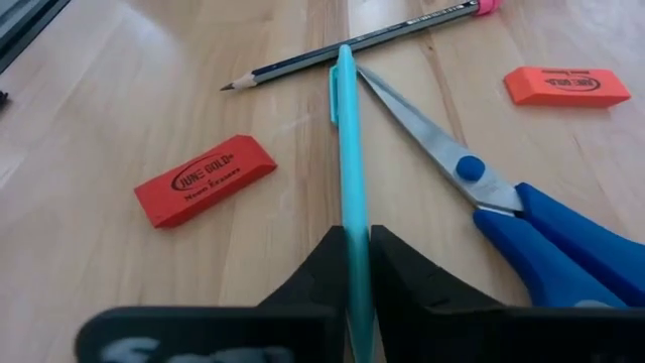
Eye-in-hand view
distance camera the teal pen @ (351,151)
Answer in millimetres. about 115 millimetres
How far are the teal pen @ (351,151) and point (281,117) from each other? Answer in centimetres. about 3.9 centimetres
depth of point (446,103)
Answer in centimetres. about 14.2 centimetres
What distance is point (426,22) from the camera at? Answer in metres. about 0.169 metres
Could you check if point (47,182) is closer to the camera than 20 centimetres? yes
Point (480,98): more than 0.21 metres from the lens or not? no
